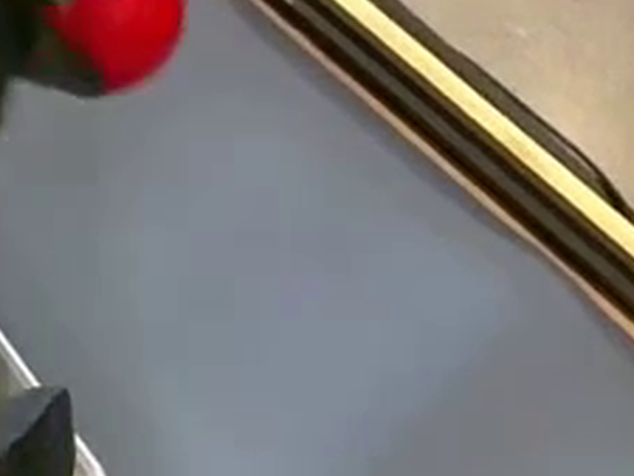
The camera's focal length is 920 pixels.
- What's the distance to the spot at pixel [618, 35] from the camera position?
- 1.531 metres.
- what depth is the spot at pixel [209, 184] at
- Close to 0.482 metres.
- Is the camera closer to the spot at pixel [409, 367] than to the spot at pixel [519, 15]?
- Yes.
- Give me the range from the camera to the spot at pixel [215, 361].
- The depth is 0.454 metres.
